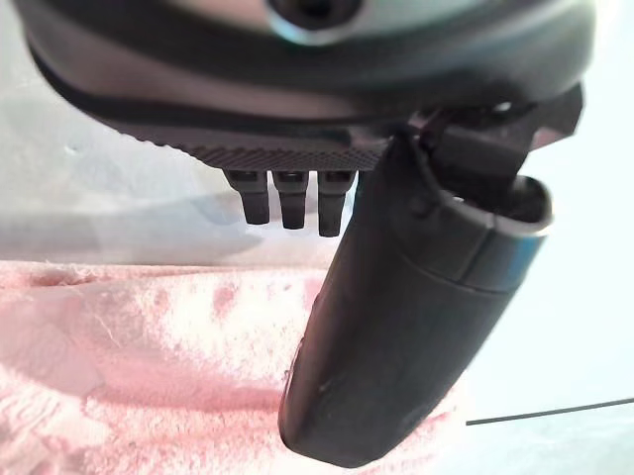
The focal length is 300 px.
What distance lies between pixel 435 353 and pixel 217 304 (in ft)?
0.426

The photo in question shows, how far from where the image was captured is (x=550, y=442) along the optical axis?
1.175 feet

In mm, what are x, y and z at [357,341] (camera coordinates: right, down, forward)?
(9, 21, 67)

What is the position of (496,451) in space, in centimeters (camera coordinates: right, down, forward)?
(20.2, 23.2, 33.9)

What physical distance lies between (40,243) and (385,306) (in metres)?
0.233

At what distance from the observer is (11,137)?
0.173m

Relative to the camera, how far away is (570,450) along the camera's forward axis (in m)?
0.371

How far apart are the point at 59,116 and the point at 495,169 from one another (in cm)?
22.9

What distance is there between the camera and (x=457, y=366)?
0.208 feet

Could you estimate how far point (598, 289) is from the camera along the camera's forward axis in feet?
0.979

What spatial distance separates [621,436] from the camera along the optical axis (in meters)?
0.383

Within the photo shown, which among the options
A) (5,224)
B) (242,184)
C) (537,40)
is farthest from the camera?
(5,224)

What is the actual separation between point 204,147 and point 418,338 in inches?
2.60

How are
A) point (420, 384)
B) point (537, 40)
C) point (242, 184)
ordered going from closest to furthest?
point (537, 40), point (420, 384), point (242, 184)

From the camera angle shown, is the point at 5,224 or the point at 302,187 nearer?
the point at 302,187

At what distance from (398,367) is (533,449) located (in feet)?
1.422

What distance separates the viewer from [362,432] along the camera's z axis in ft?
0.257

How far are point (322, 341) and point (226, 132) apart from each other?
0.053 m

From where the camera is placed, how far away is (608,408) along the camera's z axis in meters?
0.356

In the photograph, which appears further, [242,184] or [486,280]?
[242,184]

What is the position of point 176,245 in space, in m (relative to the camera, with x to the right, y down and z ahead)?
(-0.099, -0.001, 0.209)

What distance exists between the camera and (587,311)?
0.997ft

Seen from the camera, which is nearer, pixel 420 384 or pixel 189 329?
pixel 420 384
